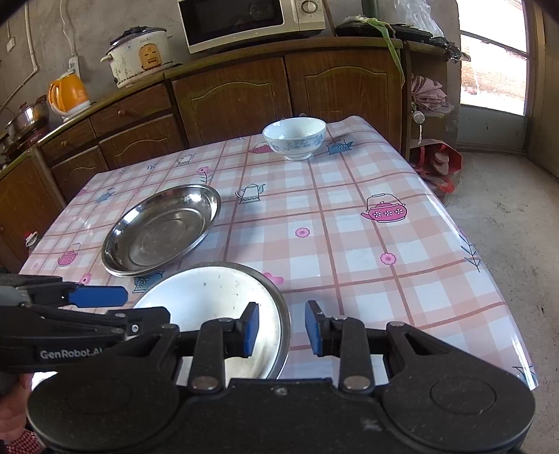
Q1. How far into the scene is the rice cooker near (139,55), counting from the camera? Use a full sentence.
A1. The rice cooker near (139,55) has a depth from the camera of 27.9 in.

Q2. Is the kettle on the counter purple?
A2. No, it's orange.

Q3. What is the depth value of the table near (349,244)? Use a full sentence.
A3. Measured from the camera, the table near (349,244) is 12.6 in away.

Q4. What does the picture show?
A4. A black gripper is over a kitchen table with bowls on a checked tablecloth, with wooden cabinets and a counter holding appliances behind it.

